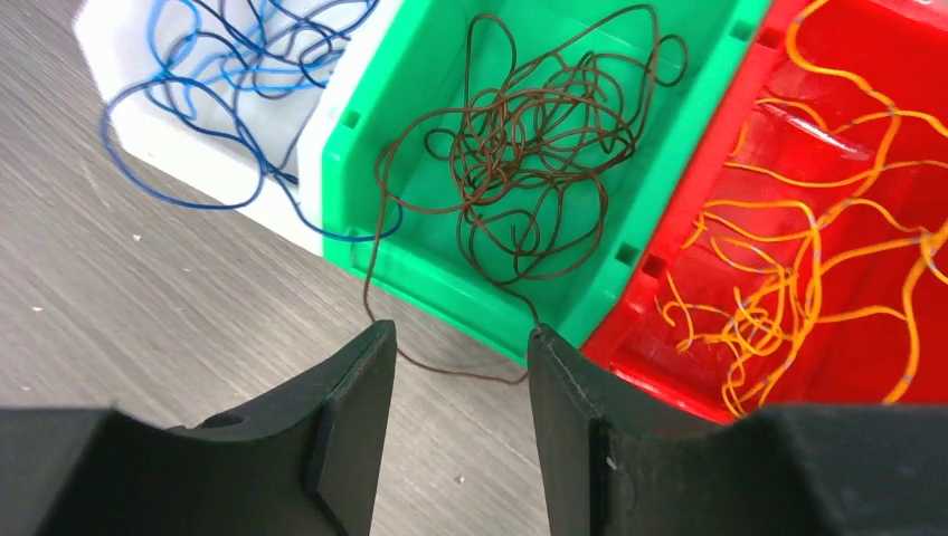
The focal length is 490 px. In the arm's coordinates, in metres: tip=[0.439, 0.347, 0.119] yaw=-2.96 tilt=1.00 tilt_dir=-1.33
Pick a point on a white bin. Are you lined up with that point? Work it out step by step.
White bin: pixel (211, 164)
Spot straight below the gripper: (474, 332)
Error right in the picture ≈ -0.122 m
Error up in the picture ≈ 0.078 m
Picture right, in the arm's axes = (cos(yaw), sin(yaw)) = (cos(-2.96), sin(-2.96)) = (-0.984, -0.181)
Picture up, in the arm's axes = (-sin(yaw), cos(yaw)) = (0.181, -0.984)
Move = error right × picture right + error up × picture up = -0.122 × (-0.984, -0.181) + 0.078 × (0.181, -0.984) = (0.134, -0.055) m
Target = tip + move = (0.439, 0.347) + (0.134, -0.055) = (0.573, 0.292) m
Length of the move = √(0.134² + (-0.055)²) = 0.145 m
Lined up (within 0.02 m)? 0.145 ≥ 0.02, so no
